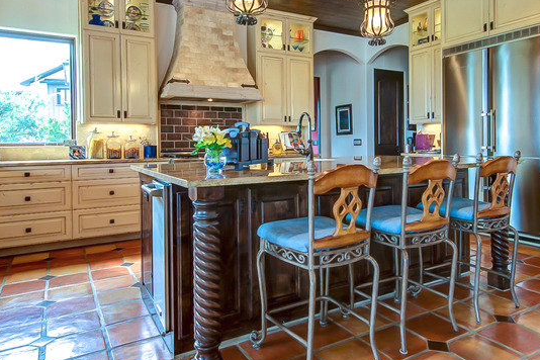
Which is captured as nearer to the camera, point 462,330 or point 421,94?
point 462,330

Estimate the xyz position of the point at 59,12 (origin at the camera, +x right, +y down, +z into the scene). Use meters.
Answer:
(-2.47, -1.98, 4.29)

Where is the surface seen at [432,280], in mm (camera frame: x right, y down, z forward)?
(1244, 759, 2884)

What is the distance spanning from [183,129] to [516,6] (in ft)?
13.4

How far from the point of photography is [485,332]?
7.03 feet

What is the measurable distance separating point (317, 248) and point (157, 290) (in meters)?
1.17

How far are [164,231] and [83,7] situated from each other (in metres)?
3.45

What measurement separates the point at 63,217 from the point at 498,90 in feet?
15.8

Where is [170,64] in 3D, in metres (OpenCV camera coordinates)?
(-1.31, -1.54, 4.82)

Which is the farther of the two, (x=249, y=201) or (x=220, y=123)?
(x=220, y=123)

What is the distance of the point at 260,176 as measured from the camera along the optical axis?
5.91ft

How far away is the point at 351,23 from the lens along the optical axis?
19.4 feet

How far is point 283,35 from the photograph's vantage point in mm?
5451

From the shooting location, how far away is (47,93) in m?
4.45

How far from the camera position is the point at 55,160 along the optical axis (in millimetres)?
4080

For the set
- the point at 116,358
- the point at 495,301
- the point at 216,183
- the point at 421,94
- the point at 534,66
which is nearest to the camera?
the point at 216,183

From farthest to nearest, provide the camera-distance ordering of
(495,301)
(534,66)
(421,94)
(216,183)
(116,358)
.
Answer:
(421,94) → (534,66) → (495,301) → (116,358) → (216,183)

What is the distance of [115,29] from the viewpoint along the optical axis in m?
4.31

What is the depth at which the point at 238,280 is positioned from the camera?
6.84 ft

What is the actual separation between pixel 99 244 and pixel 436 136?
4575 millimetres

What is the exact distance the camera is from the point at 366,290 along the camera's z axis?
2.57 metres

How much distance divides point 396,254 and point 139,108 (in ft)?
11.3

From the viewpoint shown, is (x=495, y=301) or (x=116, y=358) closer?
(x=116, y=358)
